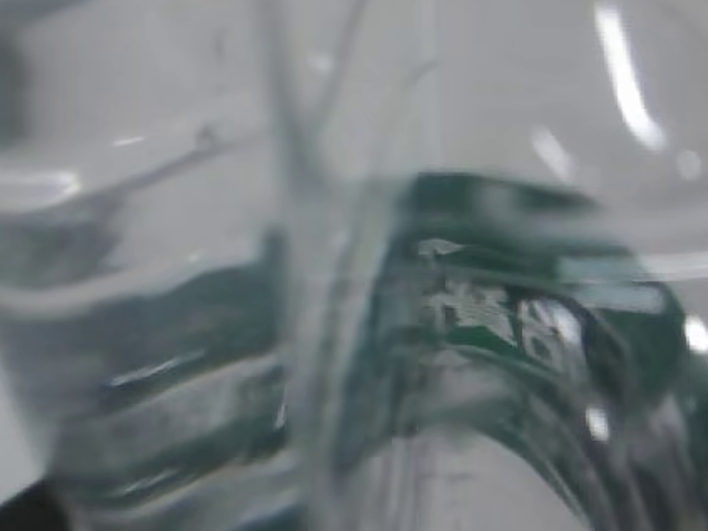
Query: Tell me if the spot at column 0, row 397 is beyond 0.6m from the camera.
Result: No.
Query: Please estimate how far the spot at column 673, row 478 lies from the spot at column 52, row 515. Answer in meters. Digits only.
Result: 0.059
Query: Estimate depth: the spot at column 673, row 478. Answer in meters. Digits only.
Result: 0.084
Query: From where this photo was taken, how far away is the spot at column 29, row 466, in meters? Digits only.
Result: 0.356
